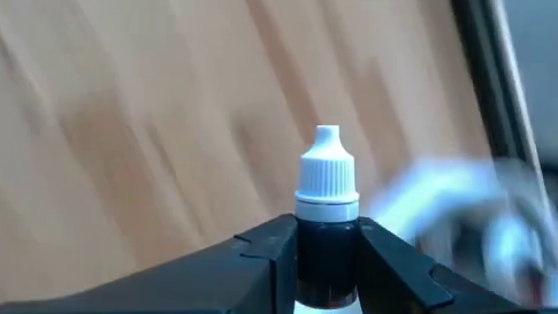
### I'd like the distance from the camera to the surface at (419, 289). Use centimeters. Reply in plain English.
Relative to the camera, the surface at (419, 289) sits at a depth of 6.3 cm.

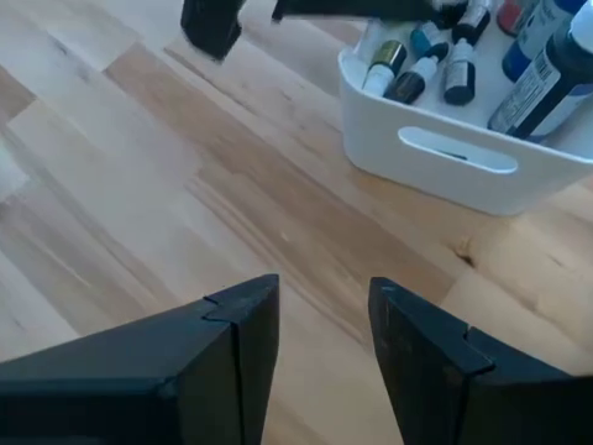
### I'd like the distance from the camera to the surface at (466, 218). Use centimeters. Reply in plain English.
Relative to the camera, the surface at (466, 218) sits at a depth of 24.9 cm.

